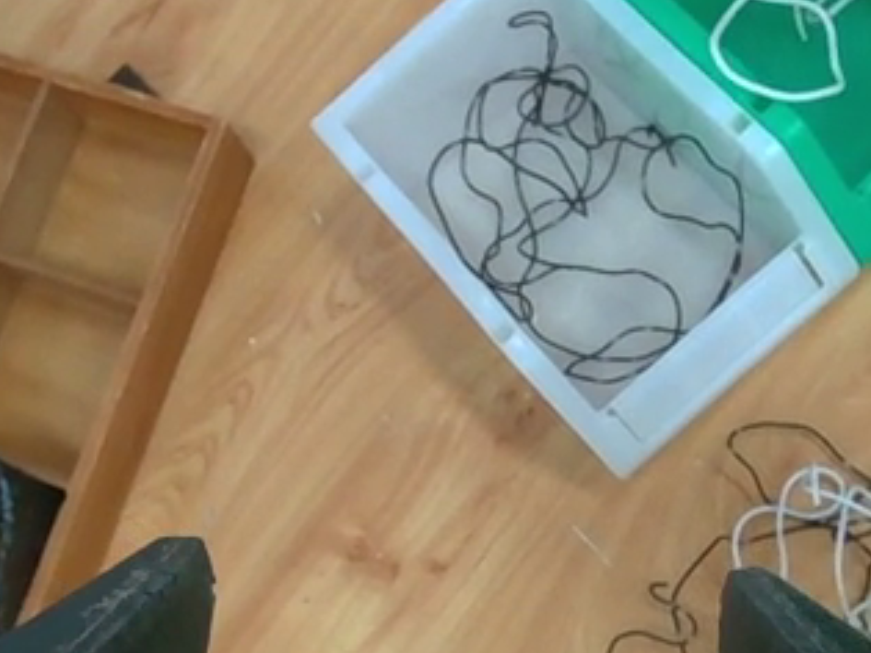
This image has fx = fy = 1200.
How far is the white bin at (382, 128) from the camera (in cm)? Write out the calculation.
Physical size: about 18.6 cm
Edge pixels: (431, 14), (748, 368)
Apparent size = sqrt((748 - 431)^2 + (368 - 14)^2) = 475 px
Depth = focal length * physical size / apparent size = 1200 * 18.6 / 475 = 47.0 cm
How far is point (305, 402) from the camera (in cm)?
53.7
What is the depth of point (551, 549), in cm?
48.9
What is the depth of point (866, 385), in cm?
46.6
